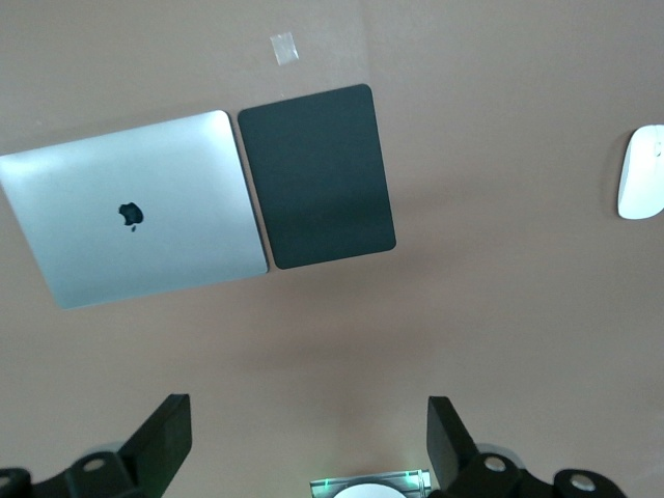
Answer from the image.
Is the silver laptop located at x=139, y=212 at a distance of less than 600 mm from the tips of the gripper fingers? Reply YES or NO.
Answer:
YES
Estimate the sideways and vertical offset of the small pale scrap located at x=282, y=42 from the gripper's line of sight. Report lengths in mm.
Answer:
left by 49, then up by 274
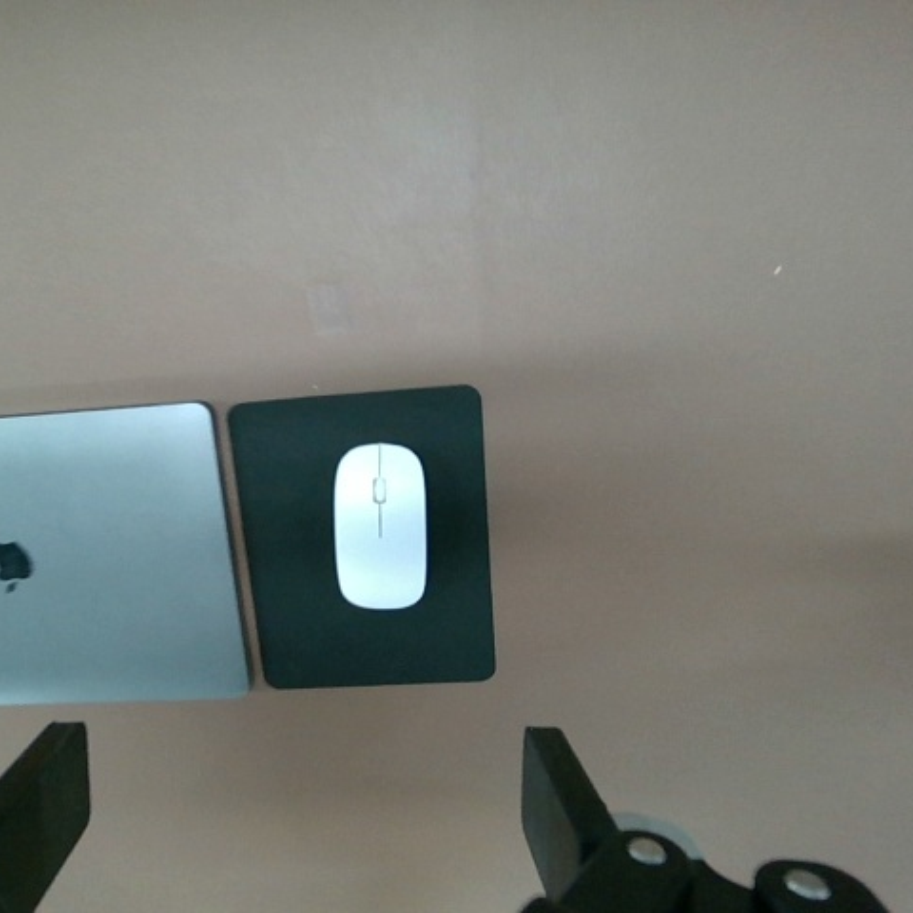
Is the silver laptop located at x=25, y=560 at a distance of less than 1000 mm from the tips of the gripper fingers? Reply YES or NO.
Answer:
YES
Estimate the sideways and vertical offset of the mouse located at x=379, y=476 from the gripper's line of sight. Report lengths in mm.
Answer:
right by 26, then up by 28
